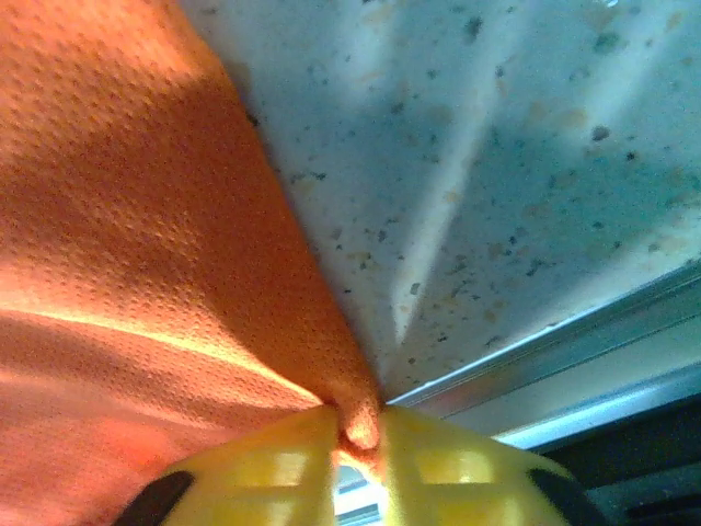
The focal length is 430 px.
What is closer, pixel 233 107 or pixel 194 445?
pixel 233 107

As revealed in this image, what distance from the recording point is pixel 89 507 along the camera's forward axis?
12.2cm

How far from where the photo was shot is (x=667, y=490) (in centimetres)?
9.0

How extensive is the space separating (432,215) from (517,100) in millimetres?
18

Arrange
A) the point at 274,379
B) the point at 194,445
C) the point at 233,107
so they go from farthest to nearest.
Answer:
the point at 194,445, the point at 274,379, the point at 233,107

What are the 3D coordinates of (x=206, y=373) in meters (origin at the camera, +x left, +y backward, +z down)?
(0.029, -0.085, 0.021)

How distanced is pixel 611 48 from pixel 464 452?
0.060m

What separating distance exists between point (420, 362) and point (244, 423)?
4.1cm

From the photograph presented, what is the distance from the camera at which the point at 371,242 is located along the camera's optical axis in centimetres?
6.4

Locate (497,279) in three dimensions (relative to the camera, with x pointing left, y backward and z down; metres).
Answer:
(-0.022, -0.066, 0.002)

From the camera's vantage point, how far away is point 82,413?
0.099 m

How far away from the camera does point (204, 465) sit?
2.60 inches

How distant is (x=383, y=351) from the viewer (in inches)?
3.08

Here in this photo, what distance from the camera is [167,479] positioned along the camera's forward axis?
0.062 m

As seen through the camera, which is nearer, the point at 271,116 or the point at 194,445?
the point at 271,116

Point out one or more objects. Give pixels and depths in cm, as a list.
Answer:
- table (494,164): 5.5 cm
- metal rail (570,363): 9.1 cm
- t-shirt (144,241): 6.3 cm

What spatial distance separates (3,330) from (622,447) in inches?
4.97

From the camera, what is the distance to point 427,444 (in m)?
0.072
